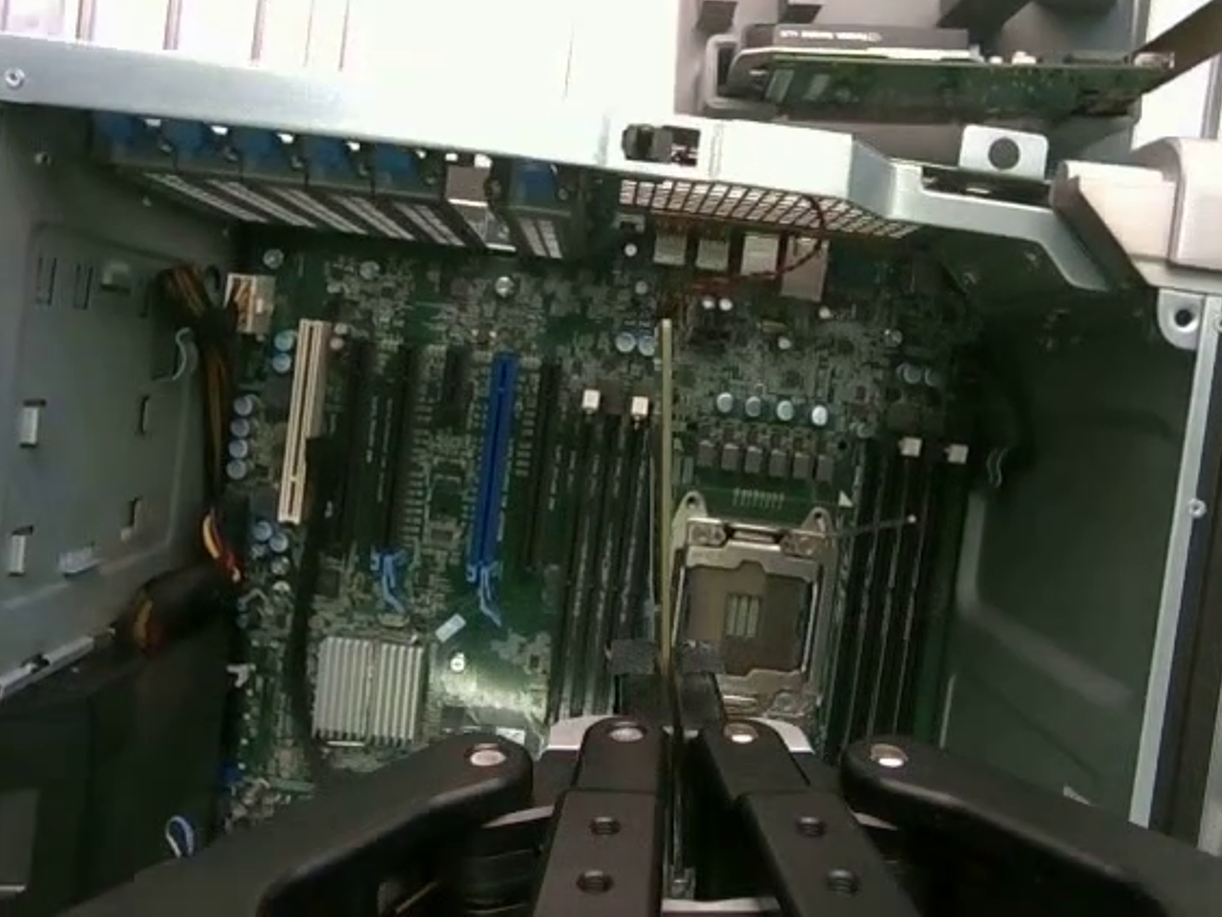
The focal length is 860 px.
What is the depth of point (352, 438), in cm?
36.9
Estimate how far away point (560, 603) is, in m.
0.373
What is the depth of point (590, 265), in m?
0.371
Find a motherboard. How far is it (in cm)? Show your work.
Pixel: (449, 423)
Opposite edges: (249, 525), (929, 536)
Size in pixels = √((929 - 249)² + (536 - 525)²) = 680 px
Real size ≈ 29.5 cm
Depth = focal length × real size / size in pixels = 860 × 29.5 / 680 = 37.3 cm
